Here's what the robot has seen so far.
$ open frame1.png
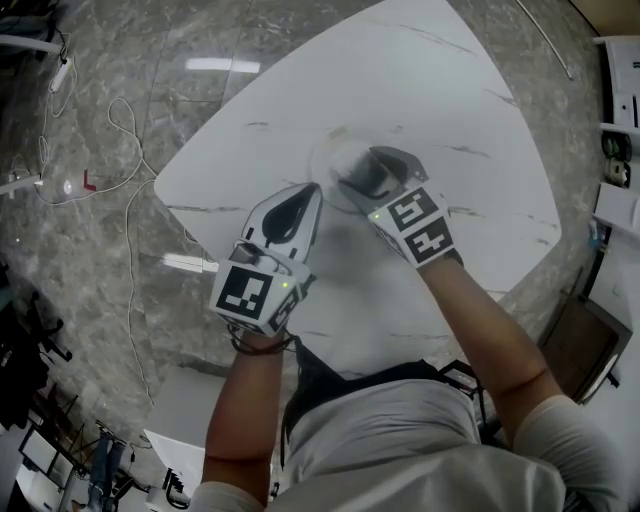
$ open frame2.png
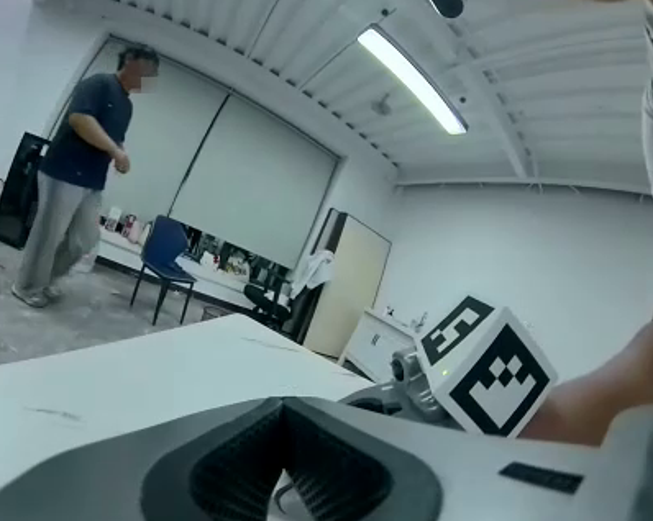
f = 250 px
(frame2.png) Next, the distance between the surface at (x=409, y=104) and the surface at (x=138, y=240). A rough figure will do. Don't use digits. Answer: Three hundred forty-two centimetres.
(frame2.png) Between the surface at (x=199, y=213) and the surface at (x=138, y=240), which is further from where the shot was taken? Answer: The surface at (x=199, y=213).
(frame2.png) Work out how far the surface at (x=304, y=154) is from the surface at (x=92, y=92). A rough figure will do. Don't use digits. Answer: Two hundred eighty-eight centimetres.
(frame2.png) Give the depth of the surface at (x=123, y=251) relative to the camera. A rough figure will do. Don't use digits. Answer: Two hundred twenty-six centimetres.
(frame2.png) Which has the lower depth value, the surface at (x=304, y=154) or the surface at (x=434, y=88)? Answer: The surface at (x=434, y=88).
